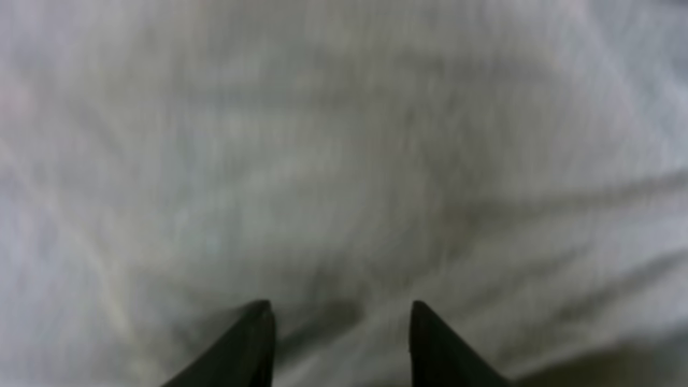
<question>What is the current distance between the fingertips and the cloth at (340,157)? (in m)</question>
<answer>0.044</answer>
